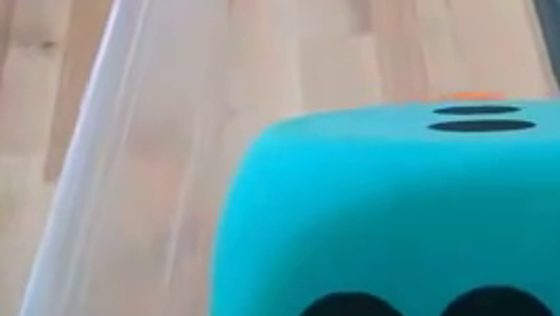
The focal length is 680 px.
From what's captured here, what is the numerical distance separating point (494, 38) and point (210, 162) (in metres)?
0.17

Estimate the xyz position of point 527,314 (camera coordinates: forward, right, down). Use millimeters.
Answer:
(80, 31, 20)

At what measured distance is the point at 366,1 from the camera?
41.2cm

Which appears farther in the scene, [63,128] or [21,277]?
[63,128]

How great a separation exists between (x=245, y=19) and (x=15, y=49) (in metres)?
0.13

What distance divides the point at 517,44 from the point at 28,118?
0.27m

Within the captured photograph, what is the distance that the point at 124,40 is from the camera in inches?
8.30

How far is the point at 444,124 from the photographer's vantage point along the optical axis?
0.10m

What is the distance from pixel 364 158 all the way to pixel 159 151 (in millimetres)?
145

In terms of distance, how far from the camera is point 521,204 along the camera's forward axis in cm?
8.1

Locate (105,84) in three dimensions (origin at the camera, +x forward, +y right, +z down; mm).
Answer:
(203, -46, -19)

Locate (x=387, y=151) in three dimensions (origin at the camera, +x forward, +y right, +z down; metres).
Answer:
(0.087, 0.014, -0.001)

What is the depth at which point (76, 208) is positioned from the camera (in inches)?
7.20

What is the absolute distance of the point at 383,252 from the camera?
0.277ft

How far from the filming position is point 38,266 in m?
0.17

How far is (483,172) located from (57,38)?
0.39 meters

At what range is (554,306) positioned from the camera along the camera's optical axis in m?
0.08

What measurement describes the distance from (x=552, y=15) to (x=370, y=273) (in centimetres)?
34.4

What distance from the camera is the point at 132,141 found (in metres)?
0.20
